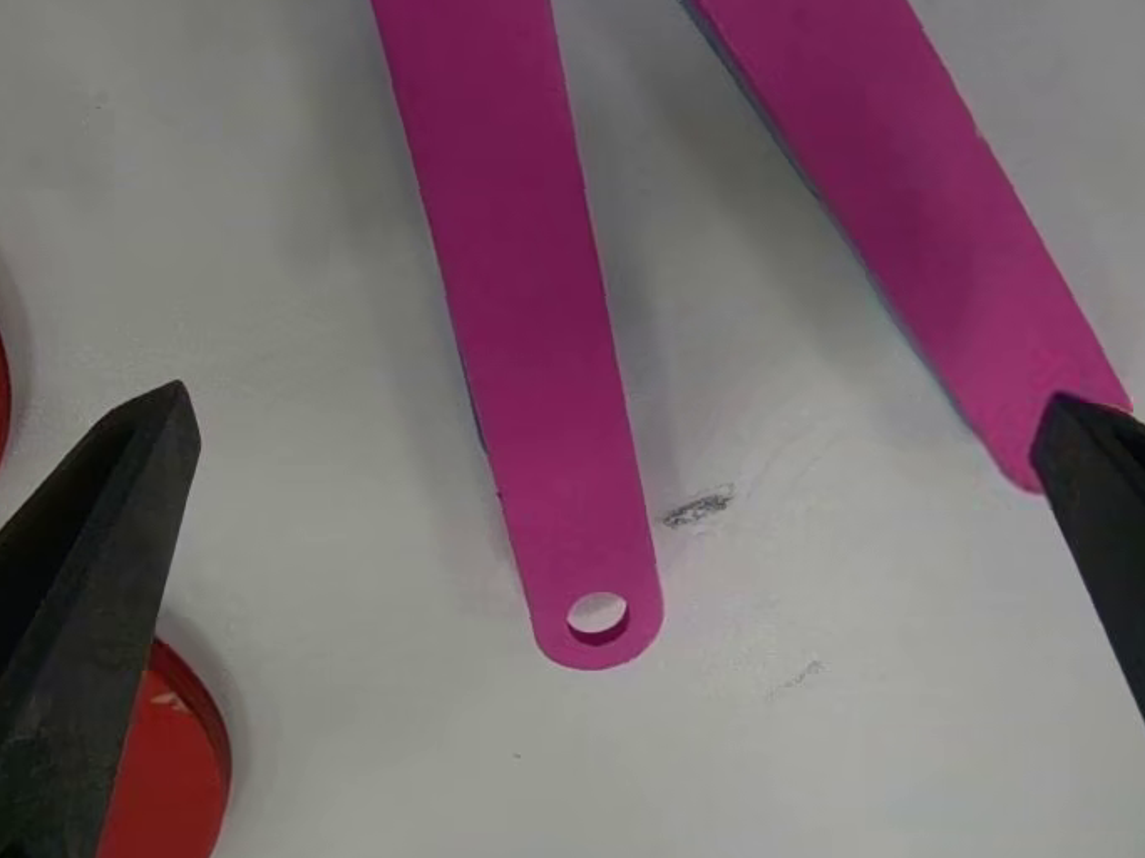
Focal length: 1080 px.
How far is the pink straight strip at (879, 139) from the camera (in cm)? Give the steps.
True size ~ 2.0 cm
Opposite edges: (811, 185), (955, 90)
Size in the image = sqrt((955 - 811)**2 + (185 - 90)**2) = 173 px
Distance = focal length * true size / size in the image = 1080 * 2.0 / 173 = 12.5 cm
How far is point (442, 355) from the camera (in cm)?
15.2
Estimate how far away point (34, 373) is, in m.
0.15
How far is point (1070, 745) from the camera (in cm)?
19.8
